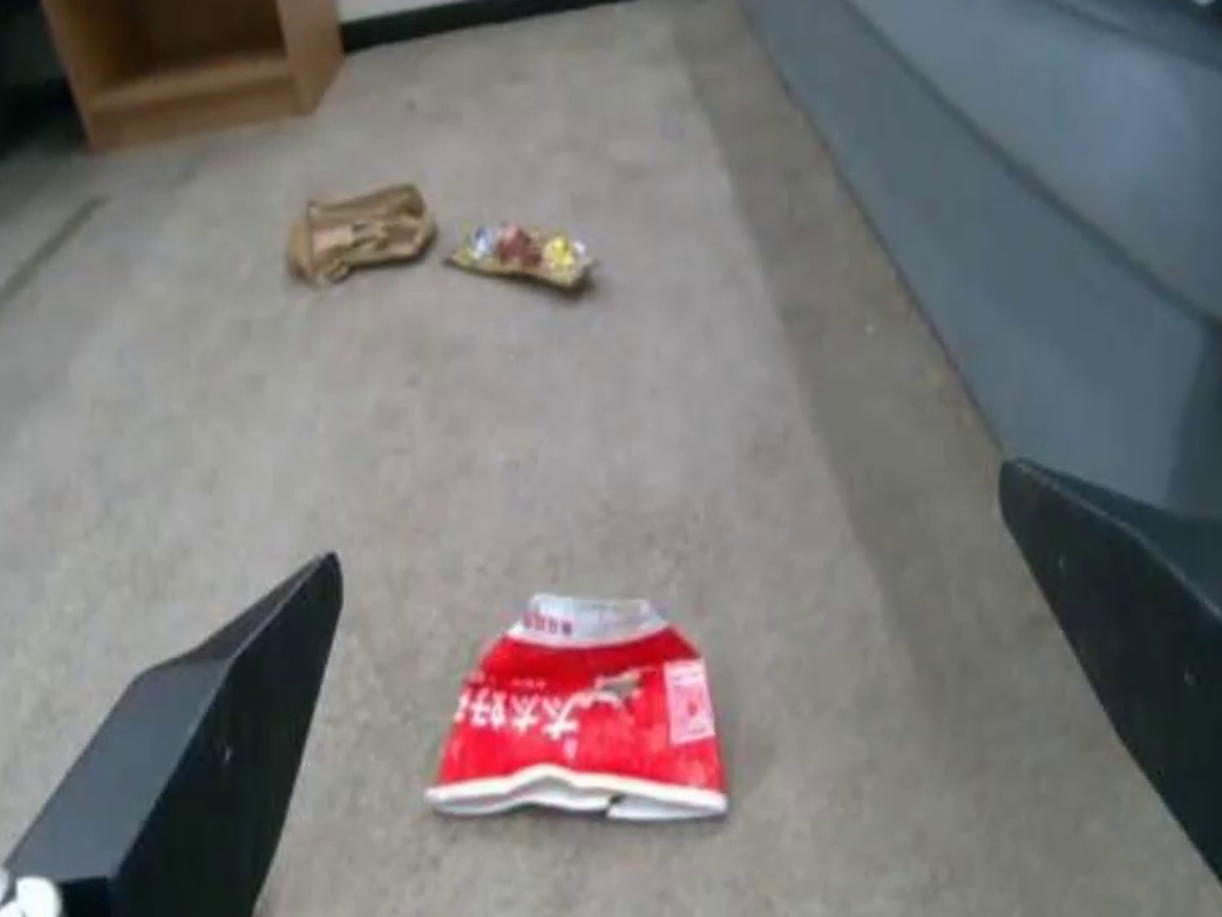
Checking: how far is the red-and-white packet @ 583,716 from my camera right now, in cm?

48.6 cm.

